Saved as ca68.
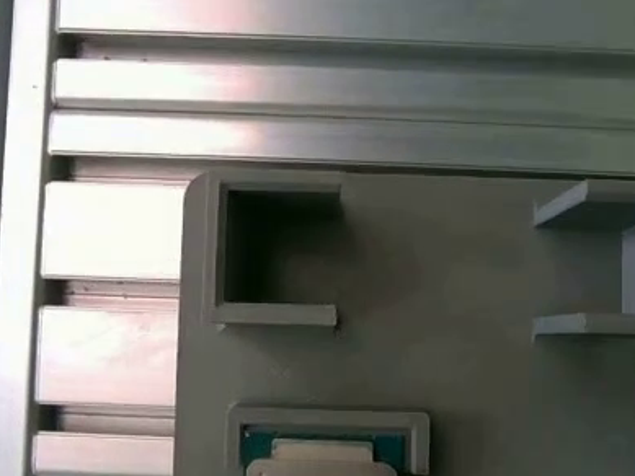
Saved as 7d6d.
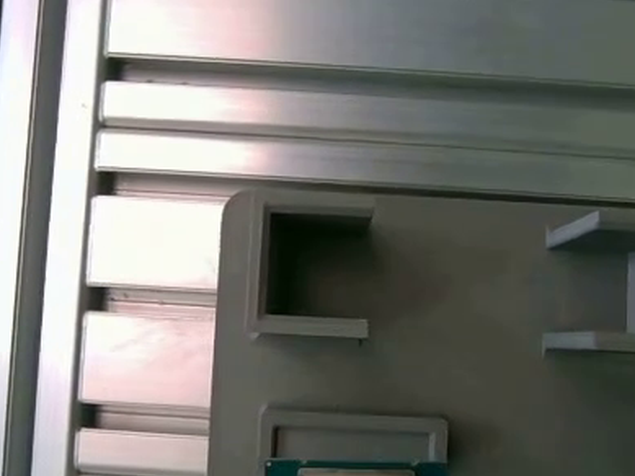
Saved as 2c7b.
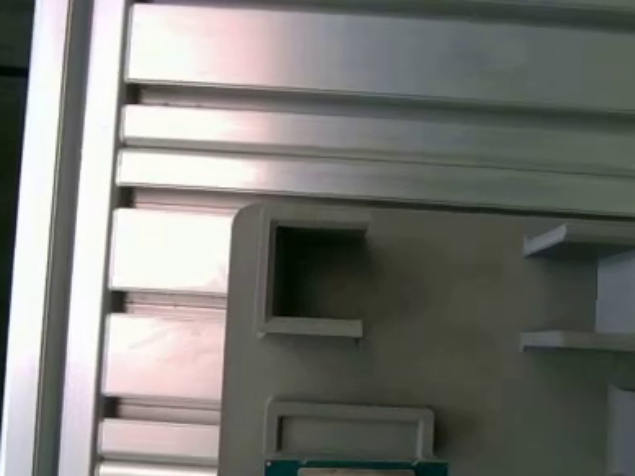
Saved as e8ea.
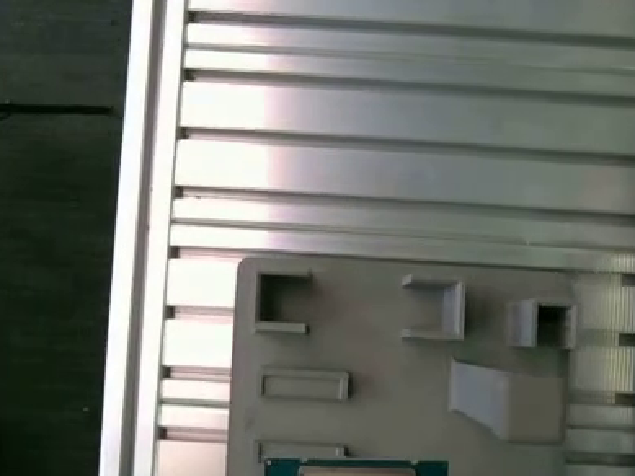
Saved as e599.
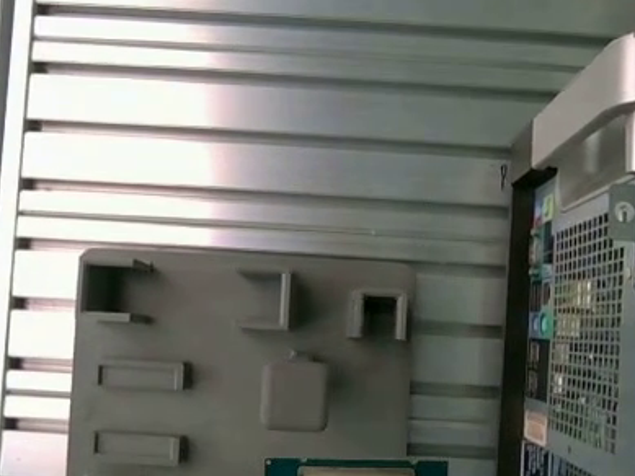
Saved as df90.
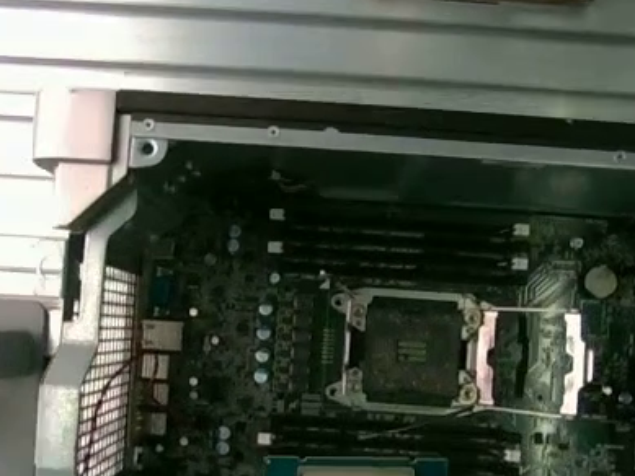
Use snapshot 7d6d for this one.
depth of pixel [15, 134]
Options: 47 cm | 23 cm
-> 23 cm
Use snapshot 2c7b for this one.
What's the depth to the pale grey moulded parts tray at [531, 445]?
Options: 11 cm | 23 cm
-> 23 cm
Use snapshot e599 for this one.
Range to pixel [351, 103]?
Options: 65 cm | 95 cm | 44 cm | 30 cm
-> 44 cm
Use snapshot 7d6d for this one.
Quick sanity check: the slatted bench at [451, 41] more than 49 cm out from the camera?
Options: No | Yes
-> No
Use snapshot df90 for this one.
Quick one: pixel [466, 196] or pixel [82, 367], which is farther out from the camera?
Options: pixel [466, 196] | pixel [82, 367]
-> pixel [466, 196]
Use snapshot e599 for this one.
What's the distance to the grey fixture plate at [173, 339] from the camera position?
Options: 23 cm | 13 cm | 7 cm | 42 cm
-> 42 cm
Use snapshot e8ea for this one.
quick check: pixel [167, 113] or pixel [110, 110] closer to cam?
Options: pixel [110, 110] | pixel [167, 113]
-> pixel [167, 113]
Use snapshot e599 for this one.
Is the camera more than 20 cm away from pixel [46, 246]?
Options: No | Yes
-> Yes
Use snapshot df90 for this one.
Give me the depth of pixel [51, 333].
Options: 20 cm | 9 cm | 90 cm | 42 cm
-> 42 cm
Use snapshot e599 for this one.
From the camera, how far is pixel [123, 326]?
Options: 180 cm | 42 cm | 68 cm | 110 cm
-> 42 cm
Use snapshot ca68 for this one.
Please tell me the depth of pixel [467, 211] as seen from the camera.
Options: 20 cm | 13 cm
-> 20 cm
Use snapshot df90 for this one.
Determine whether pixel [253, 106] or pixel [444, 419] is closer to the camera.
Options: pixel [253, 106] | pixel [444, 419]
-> pixel [253, 106]
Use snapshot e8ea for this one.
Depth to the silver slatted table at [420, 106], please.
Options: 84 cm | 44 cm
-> 44 cm
